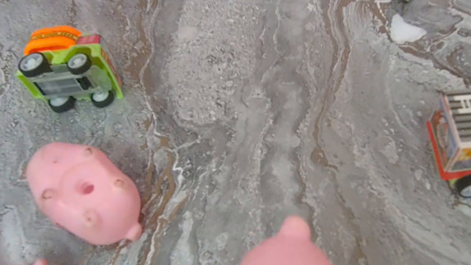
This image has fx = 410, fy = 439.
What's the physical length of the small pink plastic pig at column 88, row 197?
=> It measures roughly 5.2cm.
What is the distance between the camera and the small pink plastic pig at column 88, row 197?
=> Roughly 16.3cm.
